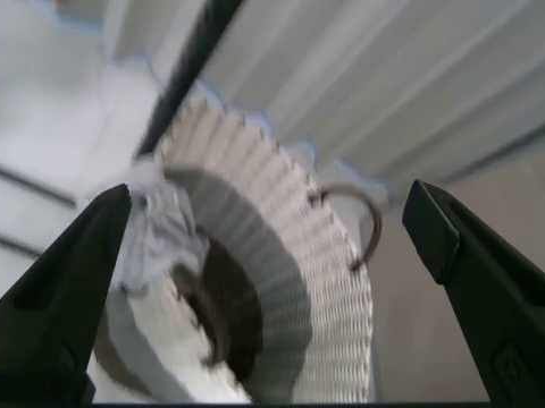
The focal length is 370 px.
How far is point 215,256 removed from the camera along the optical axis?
795mm

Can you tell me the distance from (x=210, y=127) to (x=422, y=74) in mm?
711

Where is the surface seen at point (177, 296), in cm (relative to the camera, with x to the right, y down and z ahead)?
(-10.3, 10.0, 39.3)

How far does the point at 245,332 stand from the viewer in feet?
2.507

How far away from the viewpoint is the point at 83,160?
0.862 m

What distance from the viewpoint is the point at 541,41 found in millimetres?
962

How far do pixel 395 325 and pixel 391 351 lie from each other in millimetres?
74

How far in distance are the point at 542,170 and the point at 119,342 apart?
3.367 ft

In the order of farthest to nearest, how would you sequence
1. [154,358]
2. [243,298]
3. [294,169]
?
[243,298] > [294,169] > [154,358]

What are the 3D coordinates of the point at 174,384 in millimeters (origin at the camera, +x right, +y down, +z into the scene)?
(-138, 255, 508)

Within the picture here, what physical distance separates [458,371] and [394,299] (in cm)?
26.2

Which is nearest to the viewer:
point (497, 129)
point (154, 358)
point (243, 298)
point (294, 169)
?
point (154, 358)

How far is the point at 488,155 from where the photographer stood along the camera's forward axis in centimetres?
123.7

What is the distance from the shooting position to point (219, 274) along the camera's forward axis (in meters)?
0.778

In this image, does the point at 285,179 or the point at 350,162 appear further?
the point at 350,162

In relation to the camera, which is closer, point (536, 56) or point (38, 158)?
point (38, 158)

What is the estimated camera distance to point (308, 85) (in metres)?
1.136

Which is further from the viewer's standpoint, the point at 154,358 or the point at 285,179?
the point at 285,179

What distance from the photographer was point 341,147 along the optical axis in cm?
131.7

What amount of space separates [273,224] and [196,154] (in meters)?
0.192

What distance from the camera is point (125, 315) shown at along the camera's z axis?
512mm

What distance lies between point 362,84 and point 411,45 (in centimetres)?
16.2

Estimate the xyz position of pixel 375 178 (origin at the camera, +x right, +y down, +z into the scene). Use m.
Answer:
(0.396, -0.100, 1.484)
